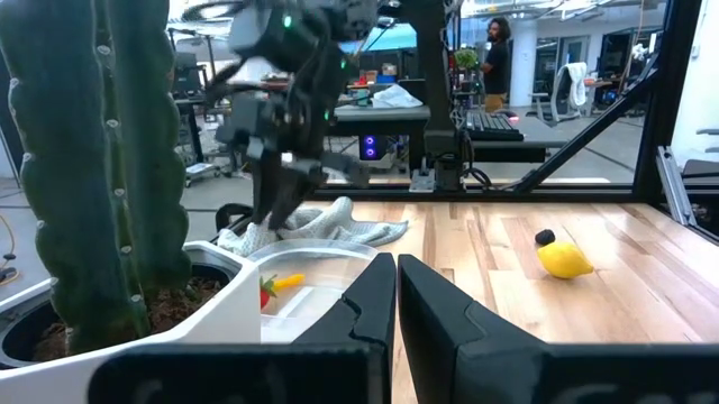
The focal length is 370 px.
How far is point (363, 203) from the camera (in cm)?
82.4
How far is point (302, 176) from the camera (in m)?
0.405
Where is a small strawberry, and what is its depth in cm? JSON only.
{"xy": [271, 293], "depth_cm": 46.5}
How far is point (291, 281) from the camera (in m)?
0.495
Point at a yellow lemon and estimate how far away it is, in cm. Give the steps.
Pixel: (565, 263)
Edges: (560, 242), (569, 277)
Apparent size = √((569 - 560)² + (277 - 242)²) = 36 px
True size ≈ 4.8 cm
Distance = focal length · true size / apparent size = 370 · 4.8 / 36 = 49.3 cm
